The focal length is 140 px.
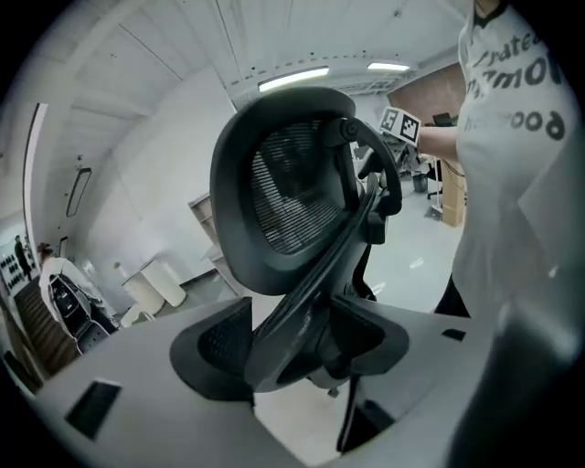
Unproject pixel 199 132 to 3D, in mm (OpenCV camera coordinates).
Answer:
(-1130, -1210, 1260)

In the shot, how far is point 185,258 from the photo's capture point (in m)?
1.835

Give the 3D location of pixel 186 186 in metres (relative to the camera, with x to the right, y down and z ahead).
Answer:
(-1.373, -0.577, 1.461)

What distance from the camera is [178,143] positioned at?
125.3 cm

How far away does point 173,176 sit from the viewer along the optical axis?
138.2 centimetres

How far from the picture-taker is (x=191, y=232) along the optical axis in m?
1.696

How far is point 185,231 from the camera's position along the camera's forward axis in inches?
65.99

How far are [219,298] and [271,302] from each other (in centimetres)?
64.4

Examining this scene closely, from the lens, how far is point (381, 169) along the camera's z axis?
319 millimetres

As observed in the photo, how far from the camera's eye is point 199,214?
1.594 m

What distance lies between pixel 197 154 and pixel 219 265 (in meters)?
1.410

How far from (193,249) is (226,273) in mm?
716

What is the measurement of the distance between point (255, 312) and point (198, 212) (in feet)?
4.713

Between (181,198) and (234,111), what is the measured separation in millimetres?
1283

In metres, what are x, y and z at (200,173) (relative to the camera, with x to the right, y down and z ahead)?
(-1.137, -0.723, 1.434)

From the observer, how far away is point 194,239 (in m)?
1.737

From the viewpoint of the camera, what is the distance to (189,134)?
1.244 metres
